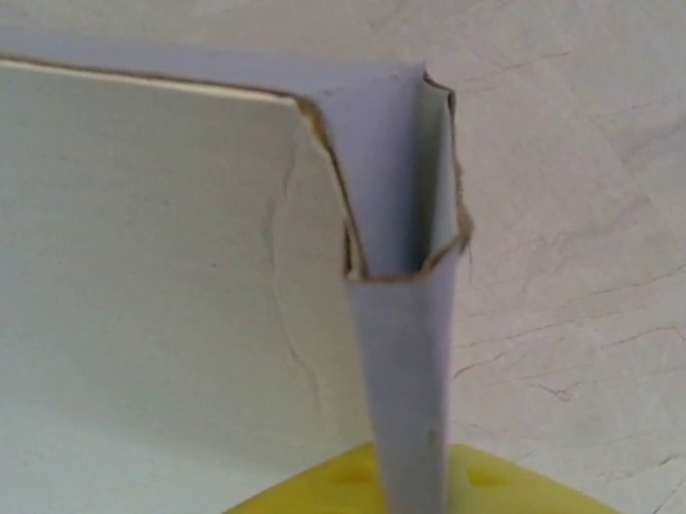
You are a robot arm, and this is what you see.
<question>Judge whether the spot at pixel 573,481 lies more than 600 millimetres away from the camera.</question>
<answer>No</answer>
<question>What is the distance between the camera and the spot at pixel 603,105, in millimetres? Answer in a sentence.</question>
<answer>From the lens, the spot at pixel 603,105 is about 305 millimetres away.</answer>
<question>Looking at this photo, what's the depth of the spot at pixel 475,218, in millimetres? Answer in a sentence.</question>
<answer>Seen from the camera, the spot at pixel 475,218 lies at a depth of 311 millimetres.</answer>
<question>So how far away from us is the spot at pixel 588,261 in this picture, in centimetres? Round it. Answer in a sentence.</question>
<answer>The spot at pixel 588,261 lies at roughly 31 centimetres from the camera.</answer>
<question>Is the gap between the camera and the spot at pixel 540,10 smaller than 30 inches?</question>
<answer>Yes</answer>
